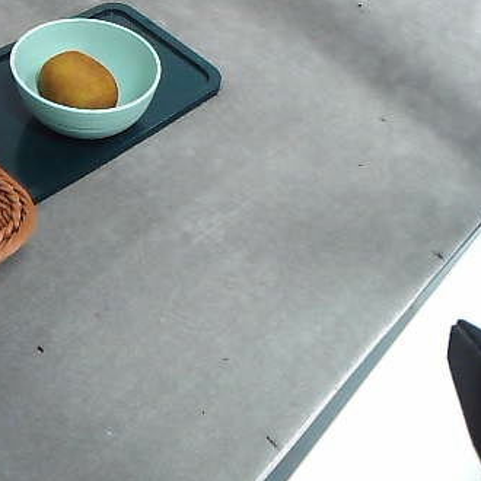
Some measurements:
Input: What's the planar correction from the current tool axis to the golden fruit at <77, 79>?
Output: left 10.5 cm, down 3.8 cm
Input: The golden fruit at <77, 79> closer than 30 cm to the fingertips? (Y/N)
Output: N
